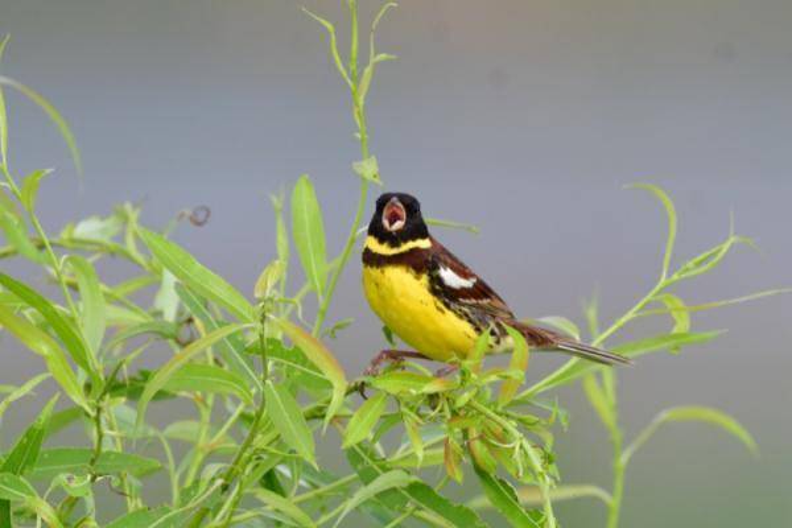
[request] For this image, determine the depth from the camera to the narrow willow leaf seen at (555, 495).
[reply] 33.9 inches
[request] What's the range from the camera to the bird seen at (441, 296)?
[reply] 38.6 inches
